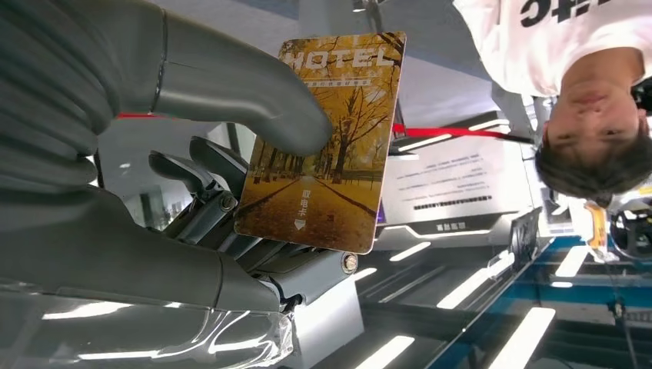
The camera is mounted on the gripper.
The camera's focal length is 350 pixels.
<question>Find the distance between pixel (617, 231) and the camera. A rough figure will do. Answer in a sentence.</question>
<answer>Measured from the camera, pixel (617, 231) is 1.6 m away.</answer>
<question>depth of pixel (207, 130)
A rough figure will do. Answer in a sentence.</question>
<answer>As far as I can tell, pixel (207, 130) is 4.3 m from the camera.</answer>
<question>Please tell me the depth of pixel (411, 40) as seen from the camera. A rough figure will do. Answer in a sentence.</question>
<answer>Looking through the camera, pixel (411, 40) is about 2.9 m away.</answer>
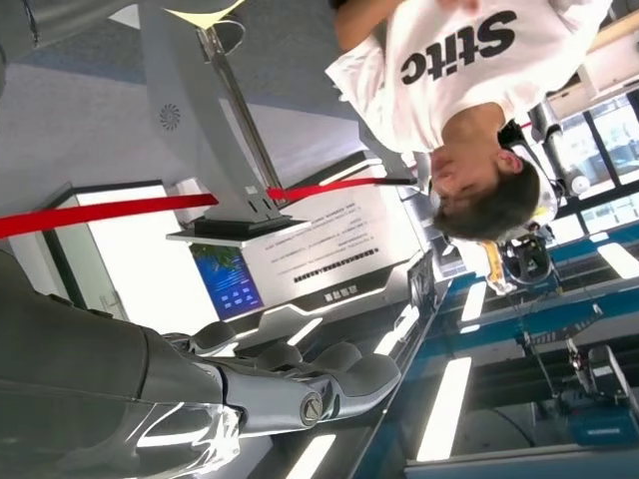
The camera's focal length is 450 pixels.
<question>Find the distance between pixel (422, 215) and the camera. A rough figure will do. Answer in a sentence.</question>
<answer>Measured from the camera, pixel (422, 215) is 8.9 m away.</answer>
<question>depth of pixel (325, 22)
A rough figure will do. Answer in a sentence.</question>
<answer>As far as I can tell, pixel (325, 22) is 2.7 m from the camera.</answer>
<question>Please tell me the depth of pixel (422, 218) as seen from the camera. A rough figure will do. Answer in a sentence.</question>
<answer>Looking through the camera, pixel (422, 218) is about 8.9 m away.</answer>
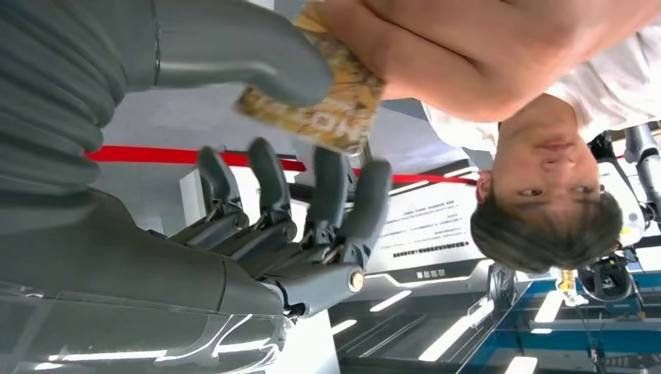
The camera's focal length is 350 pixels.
<question>Find the distance between pixel (600, 290) and the camera. A rough figure will do. Answer in a sentence.</question>
<answer>Measured from the camera, pixel (600, 290) is 1.6 m away.</answer>
<question>depth of pixel (625, 198)
A rough figure will do. Answer in a sentence.</question>
<answer>As far as I can tell, pixel (625, 198) is 1.6 m from the camera.</answer>
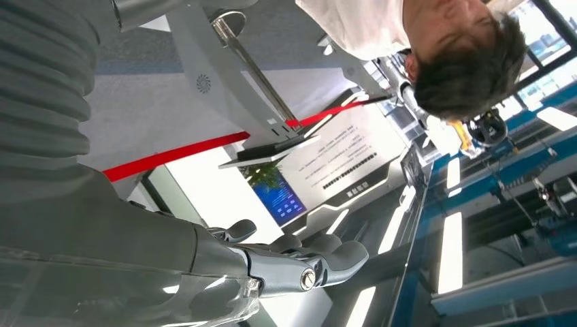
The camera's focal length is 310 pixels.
<question>Find the distance between pixel (99, 74) and the camera. A rough figure will do. Answer in a sentence.</question>
<answer>Measured from the camera, pixel (99, 74) is 1.8 m away.</answer>
